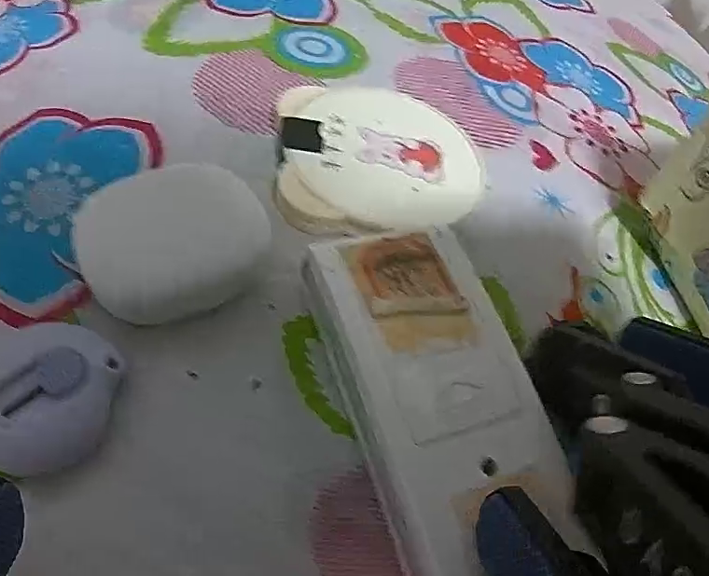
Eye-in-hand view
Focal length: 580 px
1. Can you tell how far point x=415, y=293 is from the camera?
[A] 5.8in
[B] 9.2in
A
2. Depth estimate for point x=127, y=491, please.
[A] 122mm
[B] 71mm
A
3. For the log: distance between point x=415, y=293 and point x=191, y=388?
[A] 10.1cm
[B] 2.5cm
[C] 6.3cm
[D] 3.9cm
C
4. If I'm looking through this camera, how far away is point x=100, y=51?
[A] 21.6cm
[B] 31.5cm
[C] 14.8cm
A
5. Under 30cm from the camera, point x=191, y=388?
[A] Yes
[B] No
A
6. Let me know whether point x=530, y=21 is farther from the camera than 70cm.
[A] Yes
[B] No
B
